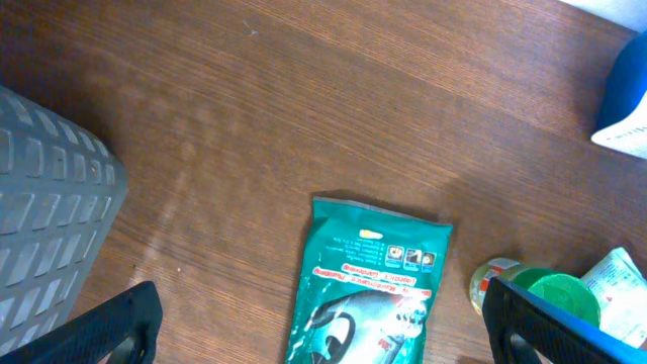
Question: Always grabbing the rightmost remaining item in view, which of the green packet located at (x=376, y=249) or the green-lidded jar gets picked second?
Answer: the green packet

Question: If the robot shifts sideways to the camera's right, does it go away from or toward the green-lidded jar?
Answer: toward

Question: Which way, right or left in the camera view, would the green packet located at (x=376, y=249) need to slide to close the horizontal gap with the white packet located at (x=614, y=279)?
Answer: right

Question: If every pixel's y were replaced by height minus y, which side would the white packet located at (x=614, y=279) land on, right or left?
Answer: right

